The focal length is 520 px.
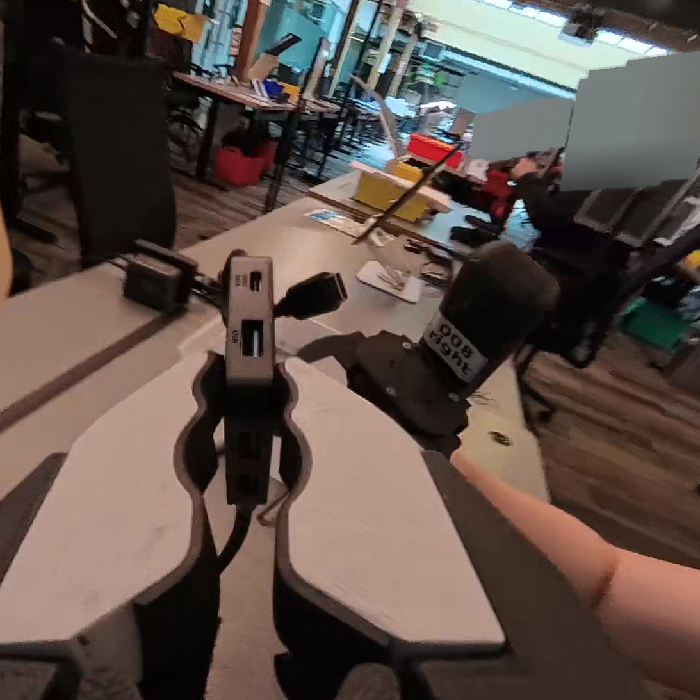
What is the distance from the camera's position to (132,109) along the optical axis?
3.534ft

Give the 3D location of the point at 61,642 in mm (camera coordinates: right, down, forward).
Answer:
(-36, 36, 54)

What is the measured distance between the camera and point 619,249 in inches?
87.77

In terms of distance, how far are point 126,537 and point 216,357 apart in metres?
0.062

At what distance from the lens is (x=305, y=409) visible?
0.105 metres

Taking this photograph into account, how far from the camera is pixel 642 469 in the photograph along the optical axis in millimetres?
2766

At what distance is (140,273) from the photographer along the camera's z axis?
73.2 centimetres

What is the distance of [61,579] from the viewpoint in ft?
0.203

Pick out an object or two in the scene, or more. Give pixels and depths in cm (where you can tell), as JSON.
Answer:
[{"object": "black adapter", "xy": [156, 282], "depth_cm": 73.7}, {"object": "black plug", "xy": [309, 298]}, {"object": "dark grey switch", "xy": [246, 309], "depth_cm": 13.5}]

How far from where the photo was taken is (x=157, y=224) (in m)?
1.238

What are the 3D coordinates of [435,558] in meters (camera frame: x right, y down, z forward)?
(0.011, 0.031, 0.075)

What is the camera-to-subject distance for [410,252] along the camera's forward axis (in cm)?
186.6
